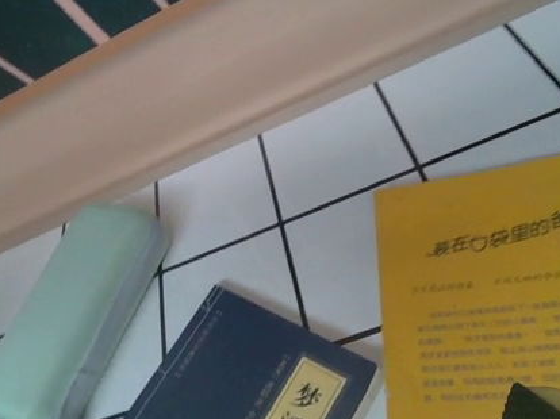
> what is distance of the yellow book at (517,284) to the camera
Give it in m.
About 0.280 m.
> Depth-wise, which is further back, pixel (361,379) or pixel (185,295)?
Pixel (185,295).
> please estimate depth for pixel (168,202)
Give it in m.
About 0.440 m.
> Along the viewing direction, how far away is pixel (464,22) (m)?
About 0.433 m.
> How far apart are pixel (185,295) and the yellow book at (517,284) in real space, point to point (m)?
About 0.212 m.
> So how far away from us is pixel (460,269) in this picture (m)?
About 0.295 m.
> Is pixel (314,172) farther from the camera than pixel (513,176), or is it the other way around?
Pixel (314,172).
